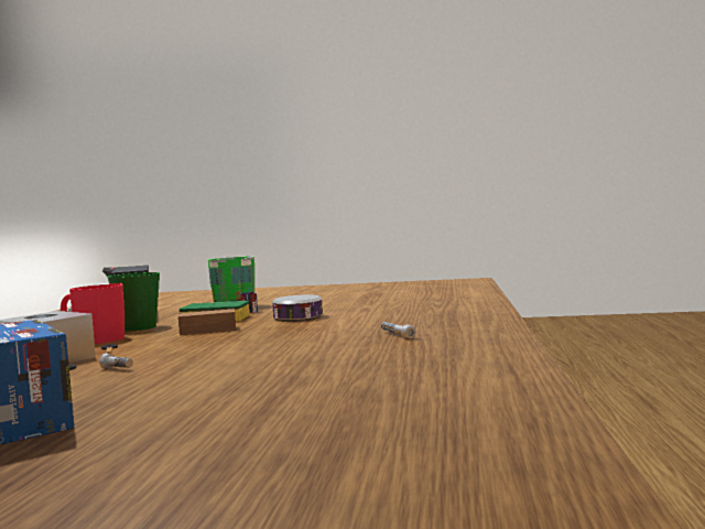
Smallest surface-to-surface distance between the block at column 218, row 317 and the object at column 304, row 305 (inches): 2.8 inches
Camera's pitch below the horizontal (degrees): 4°
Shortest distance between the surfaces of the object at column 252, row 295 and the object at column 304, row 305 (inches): 3.5 inches
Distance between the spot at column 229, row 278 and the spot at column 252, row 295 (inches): 2.9 inches
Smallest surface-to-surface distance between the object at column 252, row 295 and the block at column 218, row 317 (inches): 5.9 inches
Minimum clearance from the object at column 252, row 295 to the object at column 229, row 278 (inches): 1.2 inches
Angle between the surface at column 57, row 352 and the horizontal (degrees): 90°
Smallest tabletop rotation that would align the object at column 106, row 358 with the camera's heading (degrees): 61°
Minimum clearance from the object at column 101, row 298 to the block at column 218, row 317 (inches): 3.3 inches
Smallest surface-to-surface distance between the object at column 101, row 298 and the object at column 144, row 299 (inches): 0.8 inches
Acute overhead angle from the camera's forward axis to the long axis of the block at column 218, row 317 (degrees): 78°
